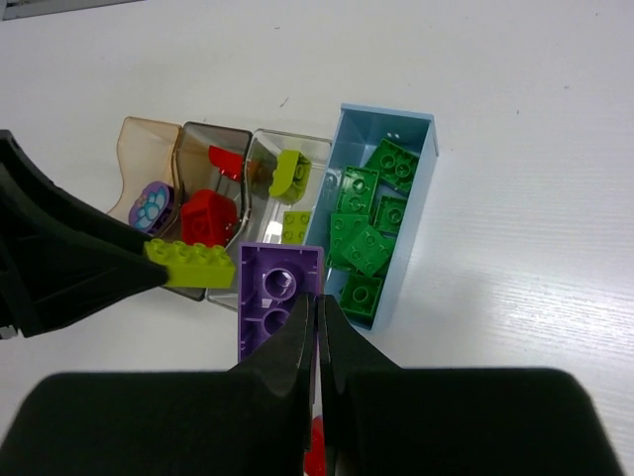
(1) what is distance of pixel [379, 52] to the camera
Roughly is fine.
Solution: ~0.39 meters.
(2) Please identify which of pixel [229, 65] and pixel [413, 326] is nearest the camera.
Solution: Pixel [413, 326].
(3) What's the length of the vector from pixel [215, 357] to pixel [413, 326]? Roughly is fine.
Solution: ~0.21 meters.
(4) Compute the depth of pixel [291, 348] in camera coordinates. Roughly is fine.
Solution: ~0.09 meters.
(5) For pixel [154, 249] and pixel [264, 317], whose distance to the camera is larger?
Solution: Pixel [154, 249].
(6) quick q: pixel [215, 357] under 0.2 meters from the cam?
Solution: No.
